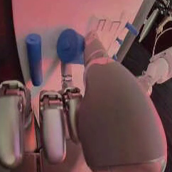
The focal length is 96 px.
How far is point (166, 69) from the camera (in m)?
0.339
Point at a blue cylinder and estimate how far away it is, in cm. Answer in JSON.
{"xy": [33, 57], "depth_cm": 7.7}
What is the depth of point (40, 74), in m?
0.096
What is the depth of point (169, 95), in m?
1.649
